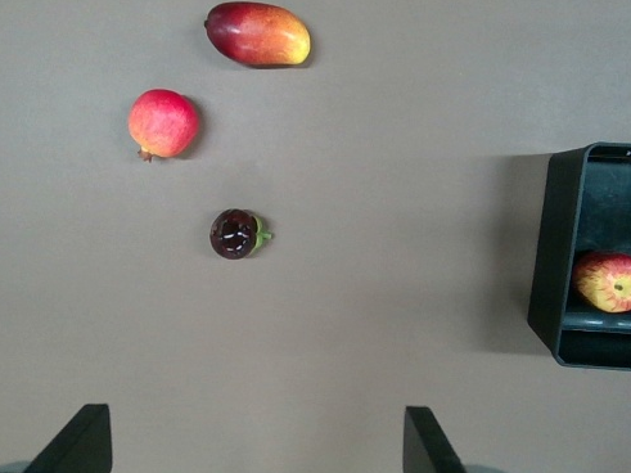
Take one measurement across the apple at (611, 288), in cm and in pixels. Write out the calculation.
Real size ≈ 6.8 cm
Endpoints: (610, 313), (613, 254)
Size in the image = √((613 − 610)² + (313 − 254)²) = 59 px
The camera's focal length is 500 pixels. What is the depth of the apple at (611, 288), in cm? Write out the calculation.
Depth = focal length × real size / size in the image = 500 × 6.8 / 59 = 57.6 cm
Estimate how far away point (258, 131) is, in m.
0.62
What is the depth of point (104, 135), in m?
0.64
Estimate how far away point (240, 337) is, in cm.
67.4
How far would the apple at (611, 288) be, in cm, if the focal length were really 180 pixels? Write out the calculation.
Depth = focal length × real size / size in the image = 180 × 6.8 / 59 = 20.7 cm
